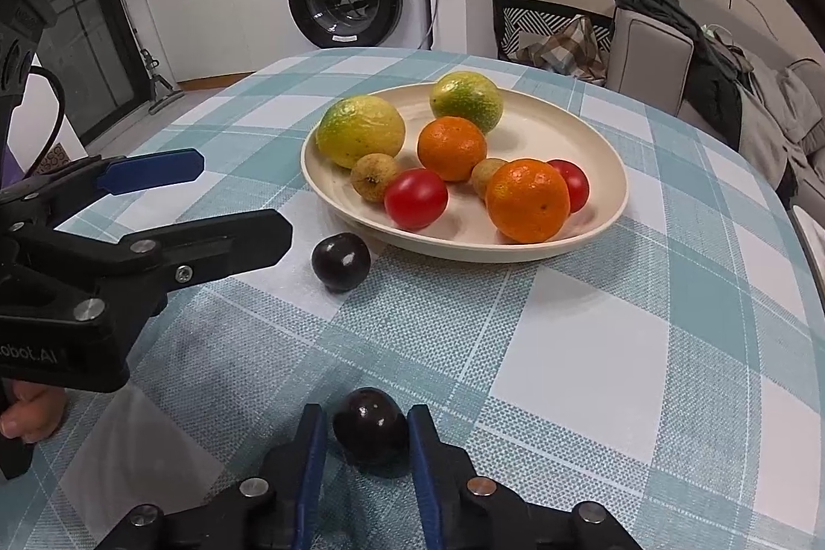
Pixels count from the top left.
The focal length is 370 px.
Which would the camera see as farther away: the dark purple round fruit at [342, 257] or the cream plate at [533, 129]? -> Checking the dark purple round fruit at [342, 257] against the cream plate at [533, 129], the farther from the camera turns out to be the cream plate.
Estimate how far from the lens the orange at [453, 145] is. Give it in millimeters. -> The camera sees the orange at [453, 145] at a depth of 176 mm.
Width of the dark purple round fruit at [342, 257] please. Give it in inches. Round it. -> Width-wise, the dark purple round fruit at [342, 257] comes in at 1 in.
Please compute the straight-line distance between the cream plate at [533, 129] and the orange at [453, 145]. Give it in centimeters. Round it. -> The distance of the cream plate at [533, 129] from the orange at [453, 145] is about 10 cm.
